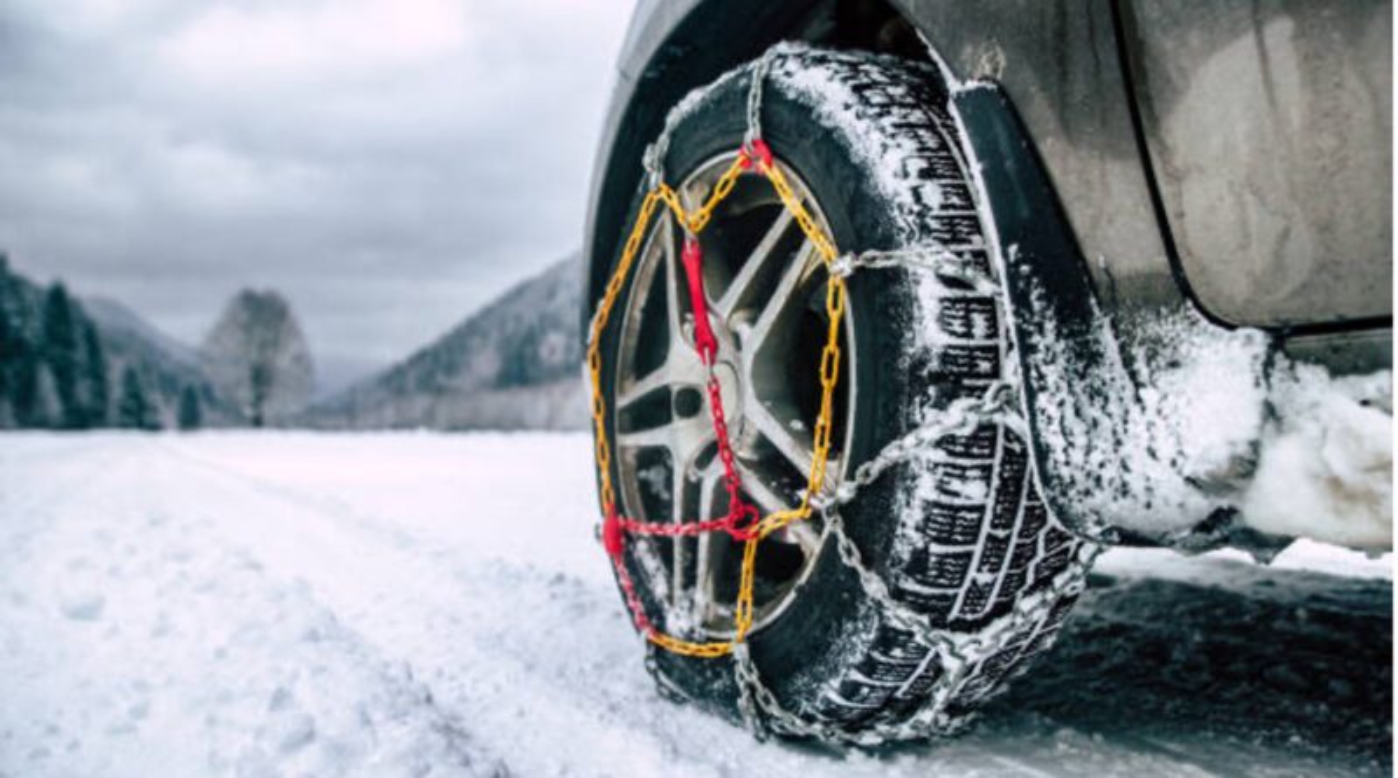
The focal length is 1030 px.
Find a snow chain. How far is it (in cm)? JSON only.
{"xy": [813, 497], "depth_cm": 97.0}
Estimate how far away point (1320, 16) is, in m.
0.63
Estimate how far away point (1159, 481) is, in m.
0.73
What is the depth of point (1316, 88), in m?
0.64
